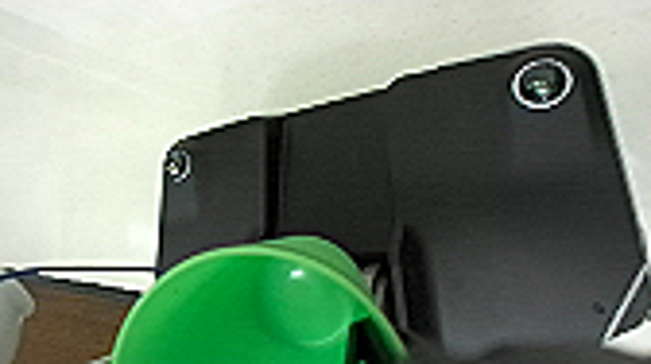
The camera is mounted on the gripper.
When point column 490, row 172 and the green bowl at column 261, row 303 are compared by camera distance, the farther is point column 490, row 172.
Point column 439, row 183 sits 15.8 inches from the camera.
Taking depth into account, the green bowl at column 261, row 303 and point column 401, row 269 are 8.4 inches apart.
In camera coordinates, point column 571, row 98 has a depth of 14.2 inches.
